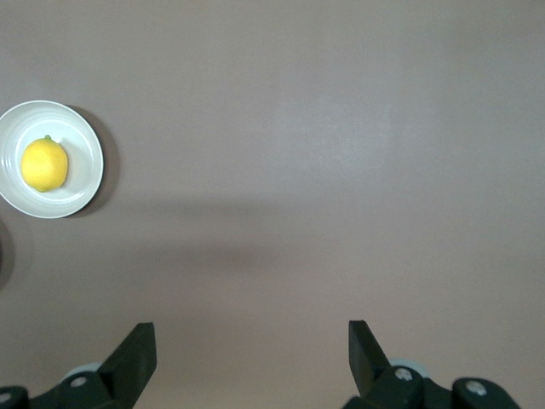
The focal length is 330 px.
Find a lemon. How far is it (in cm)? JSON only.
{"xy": [44, 161], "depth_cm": 51.9}
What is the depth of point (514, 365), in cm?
60.5
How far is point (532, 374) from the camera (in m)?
0.61
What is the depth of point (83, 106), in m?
0.57
